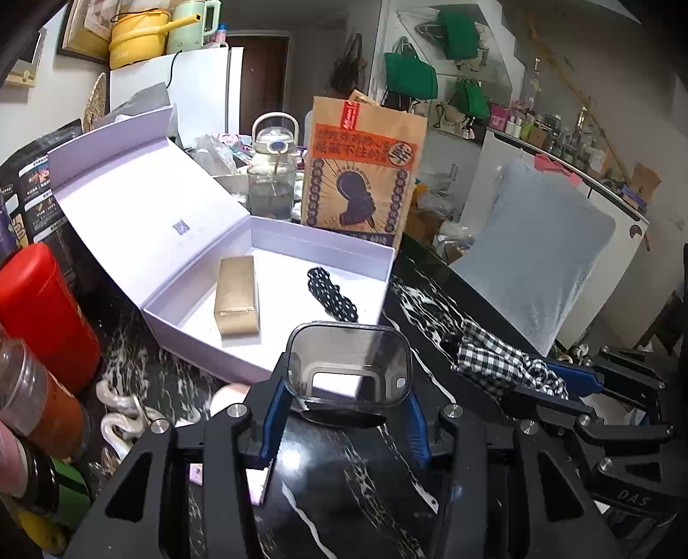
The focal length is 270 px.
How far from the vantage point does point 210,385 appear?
22.3 cm

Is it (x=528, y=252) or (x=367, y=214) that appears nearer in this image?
(x=367, y=214)

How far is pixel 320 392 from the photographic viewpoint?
0.603 feet

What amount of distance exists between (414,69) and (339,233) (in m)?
1.833

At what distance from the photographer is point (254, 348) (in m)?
0.263

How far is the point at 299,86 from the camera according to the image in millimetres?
2646

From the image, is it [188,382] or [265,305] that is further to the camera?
[265,305]

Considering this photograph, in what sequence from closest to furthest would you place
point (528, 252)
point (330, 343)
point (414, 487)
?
point (330, 343) → point (414, 487) → point (528, 252)

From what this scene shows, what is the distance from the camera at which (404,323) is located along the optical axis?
323 millimetres

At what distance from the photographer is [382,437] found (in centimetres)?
20.7

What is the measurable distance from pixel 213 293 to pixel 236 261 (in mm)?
54

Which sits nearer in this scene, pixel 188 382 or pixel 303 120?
pixel 188 382

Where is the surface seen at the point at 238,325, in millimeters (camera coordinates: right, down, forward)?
(-110, 47, 259)

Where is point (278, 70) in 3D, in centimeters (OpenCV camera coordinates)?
(-88.9, -291.6, 277.6)

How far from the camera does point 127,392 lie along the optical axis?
0.624 feet

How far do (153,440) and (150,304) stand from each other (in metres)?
0.216

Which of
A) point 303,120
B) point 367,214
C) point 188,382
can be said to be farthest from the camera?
point 303,120

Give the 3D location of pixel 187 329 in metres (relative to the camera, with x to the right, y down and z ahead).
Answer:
(-0.181, 0.057, 0.266)

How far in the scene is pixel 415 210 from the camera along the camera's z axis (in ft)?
6.475

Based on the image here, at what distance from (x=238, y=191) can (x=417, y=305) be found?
33.3 centimetres

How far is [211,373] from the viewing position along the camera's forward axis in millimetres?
231

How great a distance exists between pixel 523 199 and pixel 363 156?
68.6 cm
